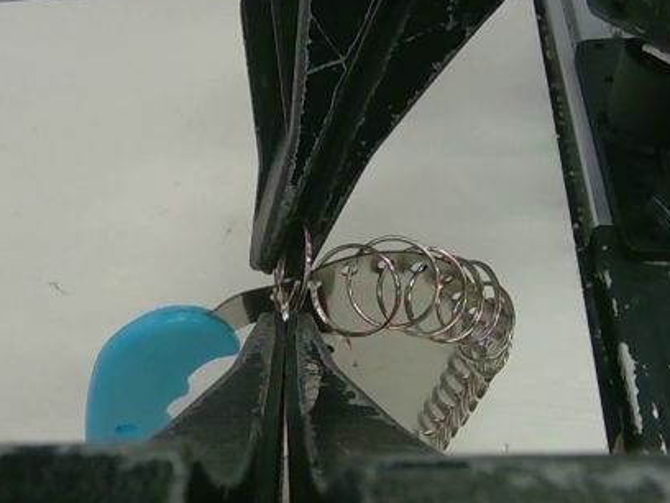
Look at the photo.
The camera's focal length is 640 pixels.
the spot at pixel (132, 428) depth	18 centimetres
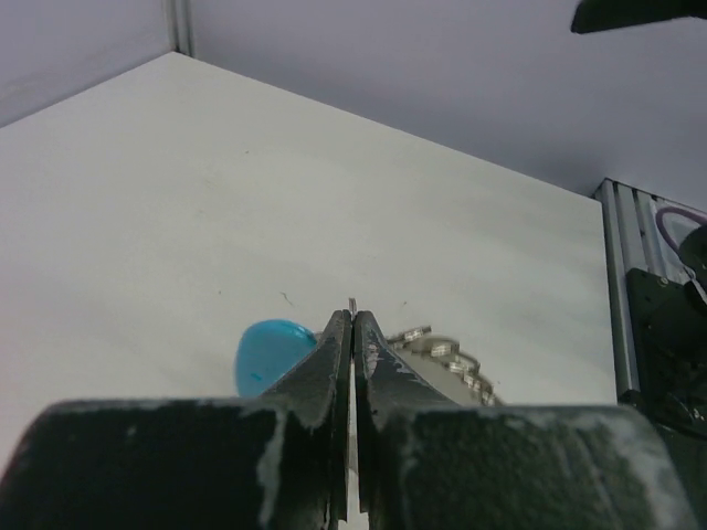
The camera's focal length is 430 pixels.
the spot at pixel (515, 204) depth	56 centimetres
